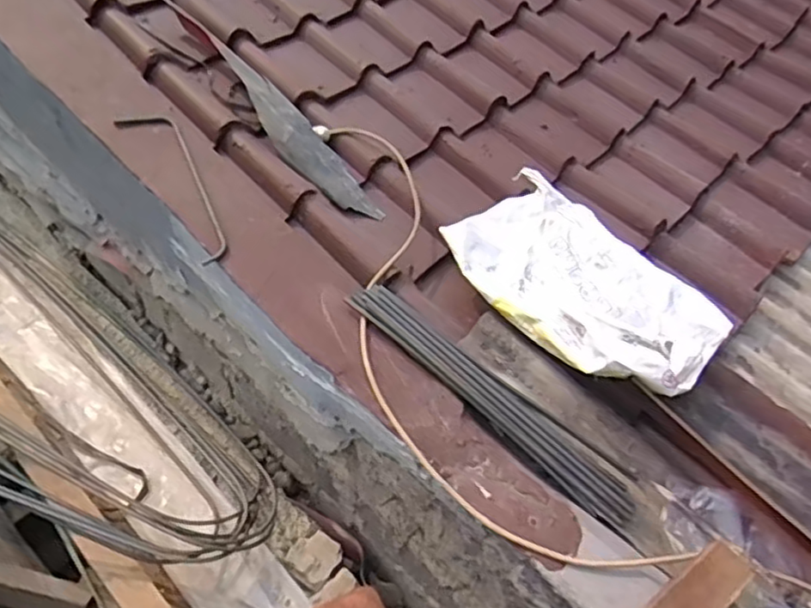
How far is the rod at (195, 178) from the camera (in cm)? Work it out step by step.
Opposite edges: (130, 117), (221, 258)
Actual span ~ 29.0 cm
Span in pixels = sqrt((221 - 130)**2 + (258 - 117)**2) = 168 px
Focal length ~ 650 px
Distance from the camera = focal length * actual span / span in pixels = 650 * 29.0 / 168 = 112.2 cm
